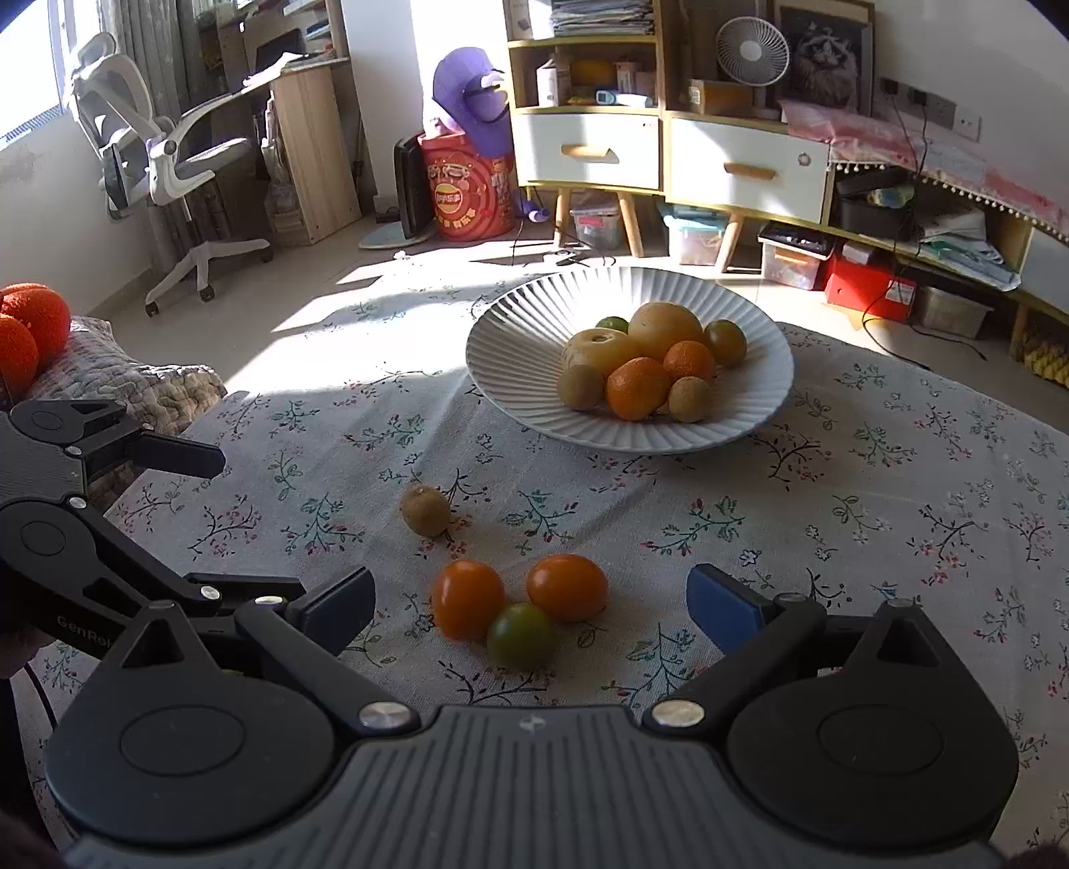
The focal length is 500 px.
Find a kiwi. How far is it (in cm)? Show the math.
Location: (425, 511)
Edge pixels: (409, 488), (442, 533)
Size in the image = √((442 - 409)² + (533 - 488)²) = 56 px
Real size ≈ 2.9 cm
Depth = focal length × real size / size in the image = 500 × 2.9 / 56 = 25.9 cm
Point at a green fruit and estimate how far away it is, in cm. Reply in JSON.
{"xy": [522, 636], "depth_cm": 18.9}
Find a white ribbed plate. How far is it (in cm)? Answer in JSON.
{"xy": [507, 348], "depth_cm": 32.2}
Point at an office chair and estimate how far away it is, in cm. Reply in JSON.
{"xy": [167, 154], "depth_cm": 100.7}
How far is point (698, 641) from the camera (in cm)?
19.4
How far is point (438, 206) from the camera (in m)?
1.340
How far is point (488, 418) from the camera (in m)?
0.310
